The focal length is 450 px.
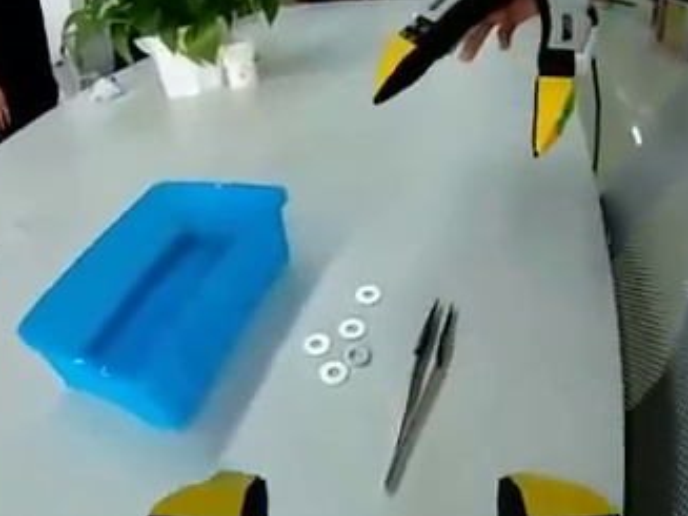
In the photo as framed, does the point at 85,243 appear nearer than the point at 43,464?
No

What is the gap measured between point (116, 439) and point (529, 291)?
26.3cm

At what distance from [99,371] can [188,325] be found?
52 mm

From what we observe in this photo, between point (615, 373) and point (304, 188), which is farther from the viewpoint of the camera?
point (304, 188)

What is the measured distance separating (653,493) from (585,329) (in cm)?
10.6

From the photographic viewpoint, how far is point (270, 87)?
0.67 meters

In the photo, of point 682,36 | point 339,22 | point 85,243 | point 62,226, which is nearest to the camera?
point 85,243

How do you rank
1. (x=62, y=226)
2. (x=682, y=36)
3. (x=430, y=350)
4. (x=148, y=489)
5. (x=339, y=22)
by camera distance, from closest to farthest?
1. (x=148, y=489)
2. (x=430, y=350)
3. (x=62, y=226)
4. (x=339, y=22)
5. (x=682, y=36)

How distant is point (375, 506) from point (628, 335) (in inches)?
8.33

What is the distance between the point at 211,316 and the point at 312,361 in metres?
0.06

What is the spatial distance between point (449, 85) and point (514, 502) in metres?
0.59

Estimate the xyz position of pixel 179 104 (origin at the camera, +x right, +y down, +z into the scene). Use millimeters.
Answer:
(-277, -258, 680)

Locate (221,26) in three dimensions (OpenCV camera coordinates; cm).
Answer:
(-19.1, -35.3, 59.7)

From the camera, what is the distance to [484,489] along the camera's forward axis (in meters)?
0.17

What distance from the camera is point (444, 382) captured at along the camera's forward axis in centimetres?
22.0

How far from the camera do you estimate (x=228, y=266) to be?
24.4 cm

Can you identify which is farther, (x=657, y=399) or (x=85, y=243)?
(x=85, y=243)

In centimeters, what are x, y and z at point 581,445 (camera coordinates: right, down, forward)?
(11.3, 9.0, 17.8)

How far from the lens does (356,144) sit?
0.45m

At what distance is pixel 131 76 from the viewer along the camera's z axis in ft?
3.23

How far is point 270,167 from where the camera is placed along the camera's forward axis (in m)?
0.44

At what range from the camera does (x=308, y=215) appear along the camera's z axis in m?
0.36

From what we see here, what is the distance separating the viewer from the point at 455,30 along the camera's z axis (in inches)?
9.93
